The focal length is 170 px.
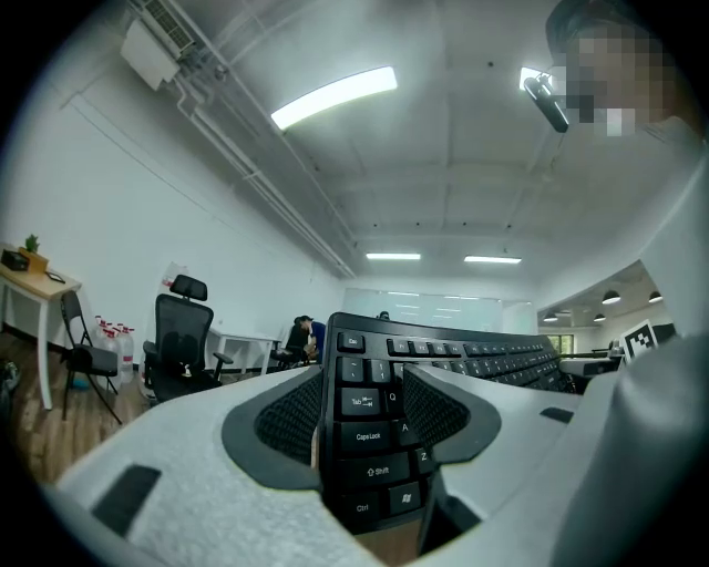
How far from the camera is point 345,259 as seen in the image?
15.501 ft

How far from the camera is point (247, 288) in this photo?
7.606 feet

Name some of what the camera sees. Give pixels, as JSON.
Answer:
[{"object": "keyboard", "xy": [464, 351]}]

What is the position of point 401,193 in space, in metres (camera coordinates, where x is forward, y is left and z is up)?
(2.921, -0.765, 1.725)

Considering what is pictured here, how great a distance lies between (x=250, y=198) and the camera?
221.1 centimetres

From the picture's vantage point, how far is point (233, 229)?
201.6cm

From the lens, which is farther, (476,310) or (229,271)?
(476,310)

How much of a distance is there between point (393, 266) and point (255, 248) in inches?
137.95

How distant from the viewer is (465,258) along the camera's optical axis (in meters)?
3.03

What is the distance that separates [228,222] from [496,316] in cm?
559.9

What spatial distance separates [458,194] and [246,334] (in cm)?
411.8

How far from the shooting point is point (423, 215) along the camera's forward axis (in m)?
3.35

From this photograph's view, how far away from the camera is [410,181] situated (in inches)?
97.18

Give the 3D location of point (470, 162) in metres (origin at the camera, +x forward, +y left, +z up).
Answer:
(1.983, -1.683, 1.883)

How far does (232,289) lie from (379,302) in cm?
338.6

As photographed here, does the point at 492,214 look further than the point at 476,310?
No

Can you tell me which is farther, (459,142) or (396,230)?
(396,230)

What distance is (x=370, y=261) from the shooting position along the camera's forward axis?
4.99 meters
